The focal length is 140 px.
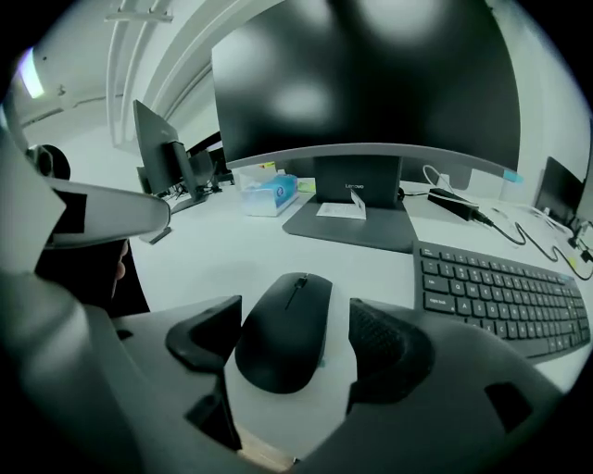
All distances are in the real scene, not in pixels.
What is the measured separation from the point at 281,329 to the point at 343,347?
0.051 metres

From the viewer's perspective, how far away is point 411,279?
123mm

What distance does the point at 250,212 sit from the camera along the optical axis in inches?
12.67

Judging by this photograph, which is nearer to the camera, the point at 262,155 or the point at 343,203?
the point at 262,155

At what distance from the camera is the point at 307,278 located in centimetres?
13.6

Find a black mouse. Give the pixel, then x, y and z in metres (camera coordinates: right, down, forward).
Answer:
[284,330], at (-0.009, 0.075, 0.094)

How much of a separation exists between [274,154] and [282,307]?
235 millimetres

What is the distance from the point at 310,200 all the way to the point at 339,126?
0.591 feet

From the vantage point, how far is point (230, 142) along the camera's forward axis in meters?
0.252

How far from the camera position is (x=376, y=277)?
0.137 meters

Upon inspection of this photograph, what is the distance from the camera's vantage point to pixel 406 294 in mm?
111

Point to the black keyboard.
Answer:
(504, 297)

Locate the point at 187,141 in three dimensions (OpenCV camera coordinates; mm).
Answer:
(-1195, -1016, 1140)

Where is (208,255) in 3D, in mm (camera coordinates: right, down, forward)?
(-150, 38, 216)

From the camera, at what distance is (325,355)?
0.280ft

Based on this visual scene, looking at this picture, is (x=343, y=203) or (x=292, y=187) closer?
(x=343, y=203)

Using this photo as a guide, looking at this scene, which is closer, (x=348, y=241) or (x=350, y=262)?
(x=350, y=262)

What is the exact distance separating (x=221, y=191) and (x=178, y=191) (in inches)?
32.87

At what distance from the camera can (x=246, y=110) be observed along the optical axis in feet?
0.659
